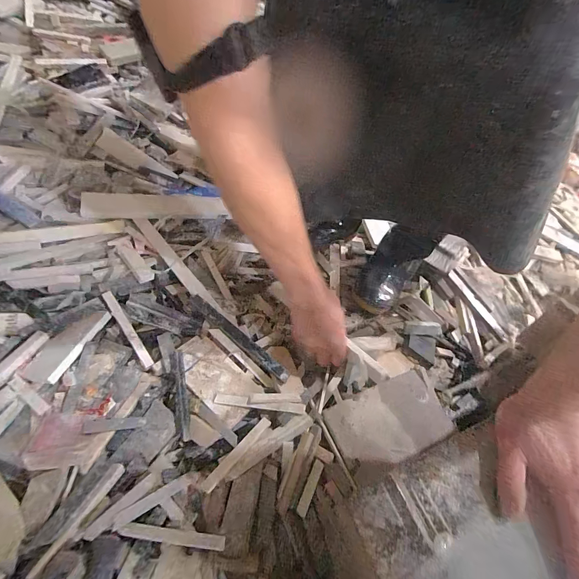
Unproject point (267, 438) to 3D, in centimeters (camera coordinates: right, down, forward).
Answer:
(-3.1, 20.6, 42.5)

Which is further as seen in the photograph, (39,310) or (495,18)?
(39,310)

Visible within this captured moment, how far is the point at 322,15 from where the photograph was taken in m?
0.368

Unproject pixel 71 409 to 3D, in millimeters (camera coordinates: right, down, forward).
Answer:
(-281, 154, 397)

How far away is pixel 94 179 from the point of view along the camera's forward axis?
0.640 metres

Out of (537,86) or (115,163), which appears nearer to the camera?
(537,86)

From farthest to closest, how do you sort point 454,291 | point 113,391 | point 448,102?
1. point 454,291
2. point 113,391
3. point 448,102

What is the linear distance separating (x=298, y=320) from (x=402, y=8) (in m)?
0.401

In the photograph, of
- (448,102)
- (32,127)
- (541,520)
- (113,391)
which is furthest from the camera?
(32,127)

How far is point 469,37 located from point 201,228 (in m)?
0.496

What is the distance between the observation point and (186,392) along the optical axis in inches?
17.45

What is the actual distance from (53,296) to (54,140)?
356 millimetres

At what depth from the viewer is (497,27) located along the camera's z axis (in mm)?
308

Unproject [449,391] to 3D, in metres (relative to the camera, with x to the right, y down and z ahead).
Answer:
(0.334, 0.213, 0.641)

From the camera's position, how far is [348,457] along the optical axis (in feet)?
1.394

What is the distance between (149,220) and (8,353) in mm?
300

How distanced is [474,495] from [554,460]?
7.4cm

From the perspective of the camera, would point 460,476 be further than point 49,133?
No

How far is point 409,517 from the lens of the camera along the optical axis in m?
0.266

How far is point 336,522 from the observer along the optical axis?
1.263 feet

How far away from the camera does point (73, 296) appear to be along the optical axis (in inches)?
18.96

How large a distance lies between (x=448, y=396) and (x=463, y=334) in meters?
0.170

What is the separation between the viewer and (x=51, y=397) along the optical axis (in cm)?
40.6
